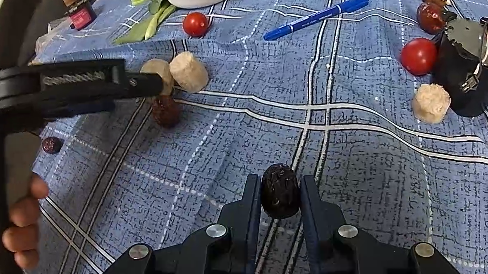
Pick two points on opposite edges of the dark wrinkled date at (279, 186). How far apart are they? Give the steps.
Real span ≈ 2.9 cm
Opposite edges: (277, 163), (282, 219)
Span in pixels = √((282 - 277)² + (219 - 163)²) = 56 px
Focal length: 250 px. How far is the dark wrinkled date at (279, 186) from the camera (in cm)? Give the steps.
Distance = focal length × real span / span in pixels = 250 × 2.9 / 56 = 12.9 cm
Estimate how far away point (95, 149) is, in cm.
19.0
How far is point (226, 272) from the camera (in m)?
0.064
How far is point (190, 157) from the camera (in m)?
0.172
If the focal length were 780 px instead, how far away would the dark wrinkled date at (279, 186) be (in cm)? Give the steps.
Distance = focal length × real span / span in pixels = 780 × 2.9 / 56 = 40.4 cm
